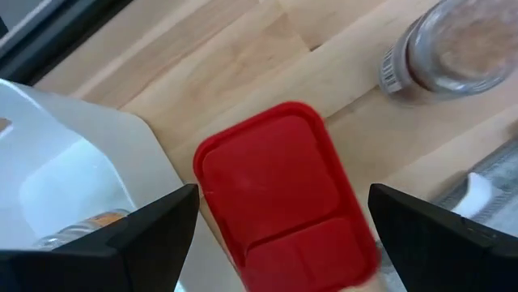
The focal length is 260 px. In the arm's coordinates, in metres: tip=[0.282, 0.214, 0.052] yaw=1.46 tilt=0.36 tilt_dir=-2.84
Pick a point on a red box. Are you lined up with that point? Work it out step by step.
Red box: at (282, 191)
Where the gripper would land: (285, 194)
Error right in the picture ≈ 0.001 m
Error up in the picture ≈ 0.005 m
Picture right, in the arm's axes = (cos(yaw), sin(yaw)) = (cos(1.46), sin(1.46)) = (0.111, 0.994)
Picture up, in the arm's axes = (-sin(yaw), cos(yaw)) = (-0.994, 0.111)
Move = error right × picture right + error up × picture up = 0.001 × (0.111, 0.994) + 0.005 × (-0.994, 0.111) = (-0.005, 0.002) m
New position = tip + move = (0.282, 0.214) + (-0.005, 0.002) = (0.277, 0.216) m
Distance to move = √((-0.005)² + 0.002²) = 0.005 m
Lined up (within 0.02 m)? 0.005 < 0.02, so yes
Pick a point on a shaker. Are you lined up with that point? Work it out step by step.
Shaker: at (449, 49)
Where the gripper would land: (285, 194)
Error right in the picture ≈ 0.061 m
Error up in the picture ≈ 0.055 m
Picture right, in the arm's axes = (cos(yaw), sin(yaw)) = (cos(1.46), sin(1.46)) = (0.111, 0.994)
Picture up, in the arm's axes = (-sin(yaw), cos(yaw)) = (-0.994, 0.111)
Move = error right × picture right + error up × picture up = 0.061 × (0.111, 0.994) + 0.055 × (-0.994, 0.111) = (-0.048, 0.067) m
New position = tip + move = (0.282, 0.214) + (-0.048, 0.067) = (0.234, 0.281) m
Distance to move = √((-0.048)² + 0.067²) = 0.082 m
Lined up (within 0.02 m)? 0.082 ≥ 0.02, so no
